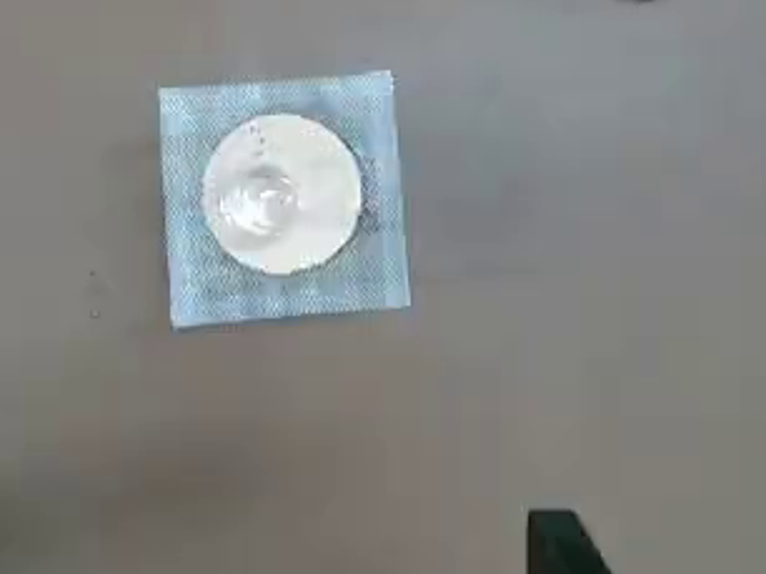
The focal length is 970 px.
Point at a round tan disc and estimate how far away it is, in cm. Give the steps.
Pixel: (281, 186)
Edges: (282, 116), (282, 274)
Apparent span = 274 - 116 = 158 px
True span ≈ 8.3 cm
Depth = focal length · true span / apparent span = 970 · 8.3 / 158 = 51.0 cm
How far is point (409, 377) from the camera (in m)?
0.631
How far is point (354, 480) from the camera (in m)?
0.632
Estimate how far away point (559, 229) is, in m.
0.628
